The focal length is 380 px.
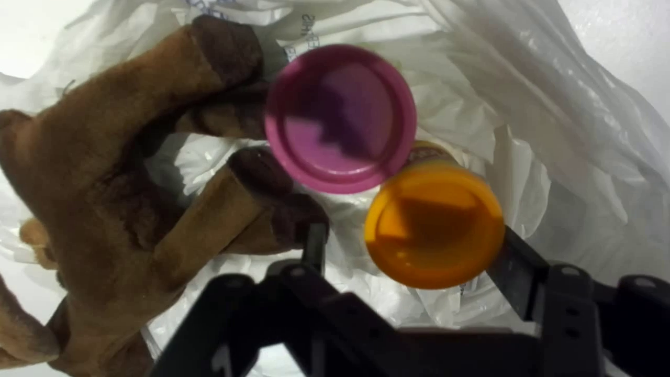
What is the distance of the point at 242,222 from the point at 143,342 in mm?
119

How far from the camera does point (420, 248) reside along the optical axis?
0.15 meters

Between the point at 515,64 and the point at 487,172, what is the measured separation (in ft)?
0.22

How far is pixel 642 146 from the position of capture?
11.9 centimetres

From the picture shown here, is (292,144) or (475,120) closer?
(292,144)

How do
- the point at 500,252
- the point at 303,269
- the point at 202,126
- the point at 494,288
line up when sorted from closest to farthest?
the point at 303,269, the point at 500,252, the point at 202,126, the point at 494,288

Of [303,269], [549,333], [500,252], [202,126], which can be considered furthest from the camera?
[202,126]

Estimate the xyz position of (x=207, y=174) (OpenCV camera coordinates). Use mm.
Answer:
(-66, -8, 195)

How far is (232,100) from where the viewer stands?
16.0cm

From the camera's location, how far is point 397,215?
0.14m

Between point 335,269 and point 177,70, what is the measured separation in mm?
131

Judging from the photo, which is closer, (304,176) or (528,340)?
(528,340)

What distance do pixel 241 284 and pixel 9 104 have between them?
0.581 ft

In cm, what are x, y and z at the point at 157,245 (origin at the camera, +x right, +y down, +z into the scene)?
(-8.1, 2.5, 17.5)

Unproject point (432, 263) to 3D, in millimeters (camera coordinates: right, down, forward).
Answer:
(37, 28, 149)

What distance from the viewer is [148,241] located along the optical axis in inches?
6.79

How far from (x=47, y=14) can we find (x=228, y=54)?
107 millimetres

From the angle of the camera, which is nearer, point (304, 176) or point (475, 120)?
point (304, 176)

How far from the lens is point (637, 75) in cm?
16.2

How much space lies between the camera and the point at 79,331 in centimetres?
18.8

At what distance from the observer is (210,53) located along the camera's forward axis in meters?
0.14

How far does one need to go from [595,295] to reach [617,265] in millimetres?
72

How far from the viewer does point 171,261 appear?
17.4 cm
